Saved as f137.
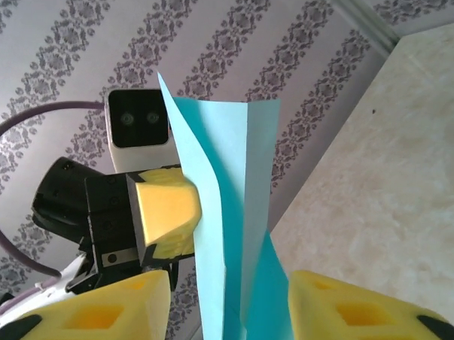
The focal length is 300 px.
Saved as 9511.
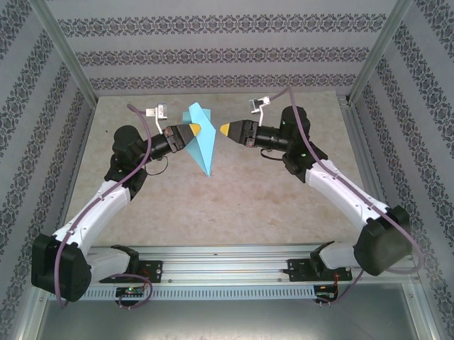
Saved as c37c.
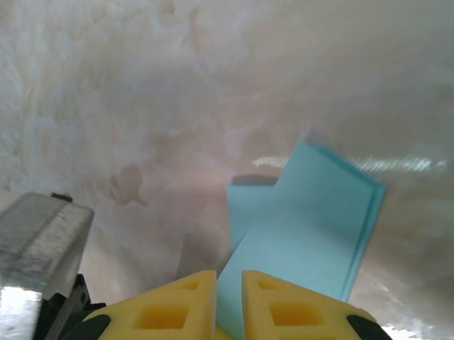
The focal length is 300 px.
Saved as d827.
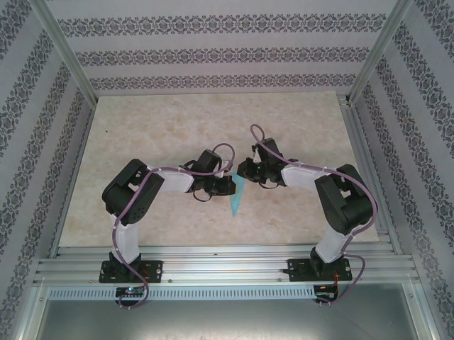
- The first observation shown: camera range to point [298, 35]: 27.0 inches
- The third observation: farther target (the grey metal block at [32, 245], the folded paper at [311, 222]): the folded paper
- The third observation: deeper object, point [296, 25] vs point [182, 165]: point [182, 165]
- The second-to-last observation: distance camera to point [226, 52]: 5.4 inches
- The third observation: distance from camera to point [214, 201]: 5.8 inches
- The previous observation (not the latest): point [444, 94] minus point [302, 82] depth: -1.1 inches
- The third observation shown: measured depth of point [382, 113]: 3.9 inches
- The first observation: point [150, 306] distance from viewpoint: 2.8 inches
